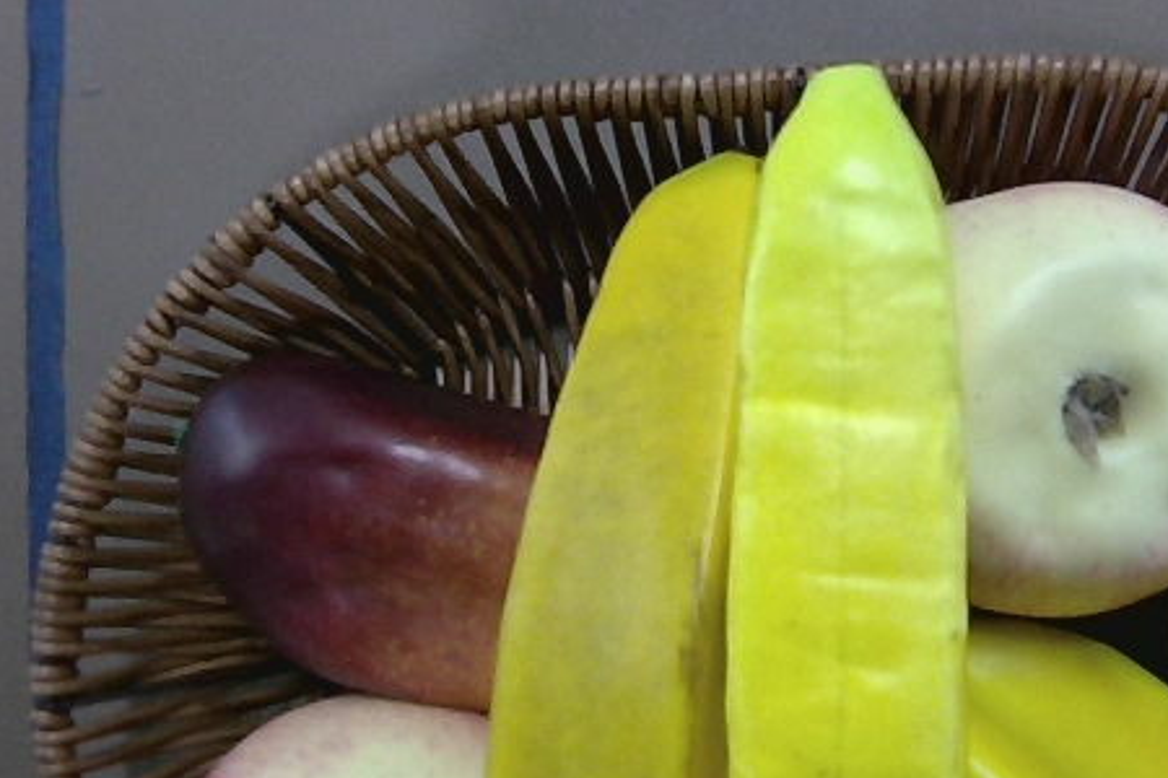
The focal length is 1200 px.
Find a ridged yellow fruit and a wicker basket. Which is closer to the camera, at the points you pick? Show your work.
Ridged yellow fruit: pixel (847, 530), depth ≈ 16.4 cm
Wicker basket: pixel (439, 247), depth ≈ 25.7 cm
Depths: 16.4 < 25.7
Closer to the camera: ridged yellow fruit
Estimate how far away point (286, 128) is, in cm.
28.6
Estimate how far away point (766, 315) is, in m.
0.173
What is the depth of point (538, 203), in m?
0.256
